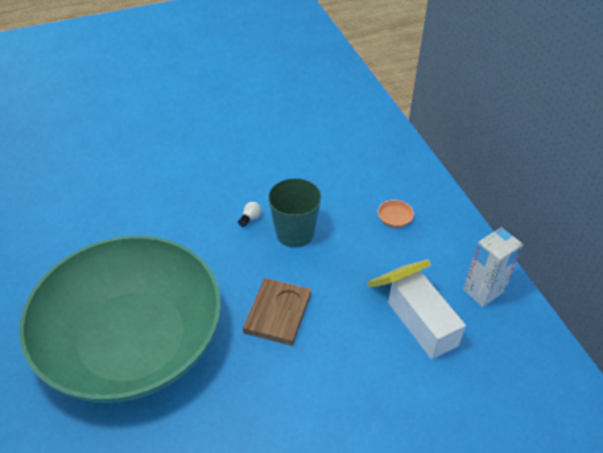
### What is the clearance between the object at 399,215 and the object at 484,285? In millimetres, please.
125 millimeters

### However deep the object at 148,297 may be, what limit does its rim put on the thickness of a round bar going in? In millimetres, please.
223 millimeters

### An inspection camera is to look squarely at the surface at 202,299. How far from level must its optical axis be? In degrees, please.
44 deg

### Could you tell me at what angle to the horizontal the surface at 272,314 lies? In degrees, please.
1 deg

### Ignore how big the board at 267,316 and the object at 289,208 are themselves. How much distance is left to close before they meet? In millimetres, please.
68 millimeters

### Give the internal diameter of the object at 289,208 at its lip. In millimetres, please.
69 millimeters

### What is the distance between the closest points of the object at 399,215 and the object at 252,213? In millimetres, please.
167 millimeters

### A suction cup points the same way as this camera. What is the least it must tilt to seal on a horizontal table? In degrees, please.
43 deg

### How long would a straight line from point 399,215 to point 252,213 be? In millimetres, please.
211 millimeters

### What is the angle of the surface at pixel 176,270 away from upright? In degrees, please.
43 deg

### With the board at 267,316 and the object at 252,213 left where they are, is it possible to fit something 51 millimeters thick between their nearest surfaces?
Yes

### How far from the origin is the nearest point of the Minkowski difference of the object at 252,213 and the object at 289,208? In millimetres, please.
27 millimeters

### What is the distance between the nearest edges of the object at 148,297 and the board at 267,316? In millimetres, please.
39 millimeters

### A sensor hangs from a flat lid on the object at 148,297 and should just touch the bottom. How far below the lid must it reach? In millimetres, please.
54 millimeters

